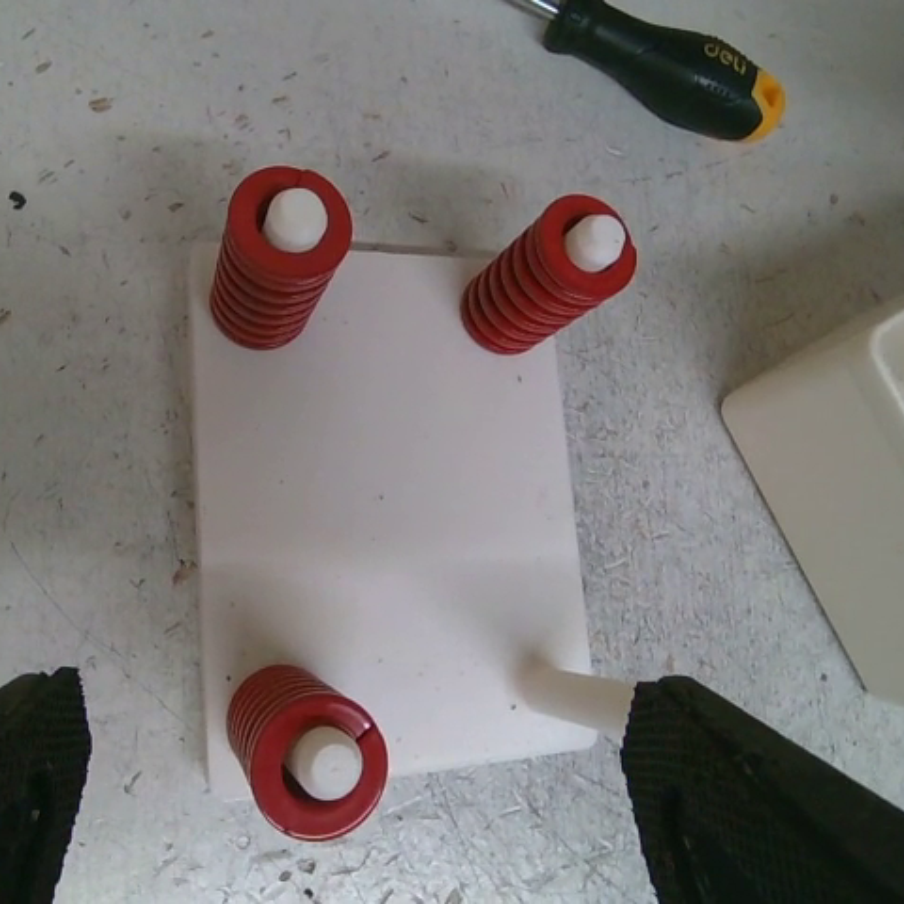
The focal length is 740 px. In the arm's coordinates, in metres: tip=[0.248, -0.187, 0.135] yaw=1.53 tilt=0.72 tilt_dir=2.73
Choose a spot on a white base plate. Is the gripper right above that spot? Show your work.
White base plate: pixel (388, 545)
Spot straight below the gripper: (259, 674)
Gap right in the image ≈ 0.042 m
Gap up in the image ≈ 0.035 m
Image right, in the arm's axes = (cos(yaw), sin(yaw)) = (cos(1.53), sin(1.53)) = (0.041, 0.999)
Image up, in the arm's axes = (-sin(yaw), cos(yaw)) = (-0.999, 0.041)
Move = gap right * image right + gap up * image up = 0.042 * (0.041, 0.999) + 0.035 * (-0.999, 0.041) = (-0.033, 0.043) m
New position = tip + move = (0.248, -0.187) + (-0.033, 0.043) = (0.215, -0.144) m
Distance to move = sqrt((-0.033)^2 + 0.043^2) = 0.054 m
Lined up (within 0.02 m)? 0.054 >= 0.02, so no
